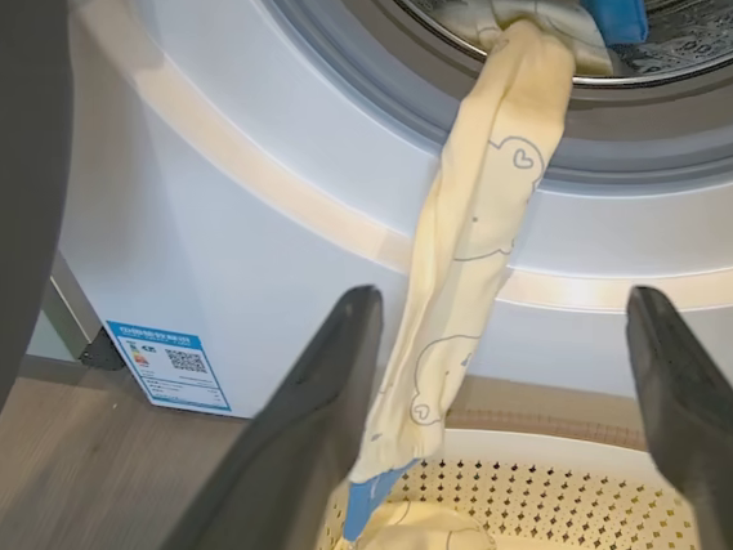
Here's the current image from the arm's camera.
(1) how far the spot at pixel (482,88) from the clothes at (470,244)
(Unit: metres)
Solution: Close to 0.078m.
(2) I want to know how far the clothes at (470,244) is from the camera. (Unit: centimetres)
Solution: Roughly 31.6cm from the viewpoint.
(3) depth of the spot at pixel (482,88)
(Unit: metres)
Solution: Around 0.288m.
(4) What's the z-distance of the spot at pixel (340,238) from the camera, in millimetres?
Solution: I'd estimate 364mm.
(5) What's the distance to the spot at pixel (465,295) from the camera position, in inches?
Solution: 13.3in, roughly.
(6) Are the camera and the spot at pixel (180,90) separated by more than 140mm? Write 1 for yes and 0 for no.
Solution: 1
